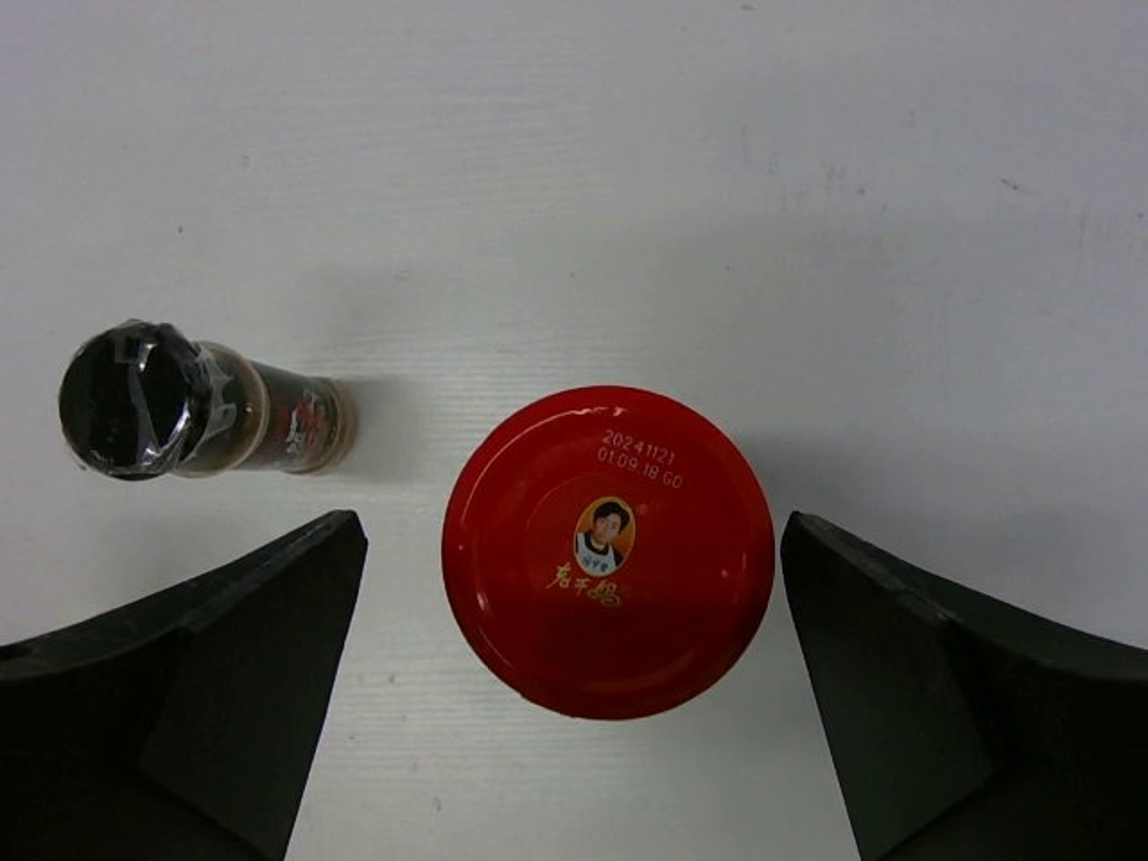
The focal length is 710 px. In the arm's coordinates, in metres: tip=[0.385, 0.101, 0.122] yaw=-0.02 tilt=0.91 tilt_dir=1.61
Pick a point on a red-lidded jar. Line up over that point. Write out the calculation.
Red-lidded jar: at (608, 551)
Spot straight below the gripper: (568, 526)
Gap right in the image ≈ 0.008 m
Gap up in the image ≈ -0.004 m
Image right, in the arm's axes = (cos(yaw), sin(yaw)) = (cos(-0.02), sin(-0.02)) = (1.000, -0.020)
Image up, in the arm's axes = (-sin(yaw), cos(yaw)) = (0.020, 1.000)
Move = gap right × image right + gap up × image up = 0.008 × (1.000, -0.020) + (-0.004) × (0.020, 1.000) = (0.008, -0.004) m
Goal = tip + move = (0.385, 0.101) + (0.008, -0.004) = (0.393, 0.097) m
Distance to move = √(0.008² + (-0.004)²) = 0.009 m
Already lined up (within 0.02 m)? 0.009 < 0.02, so yes
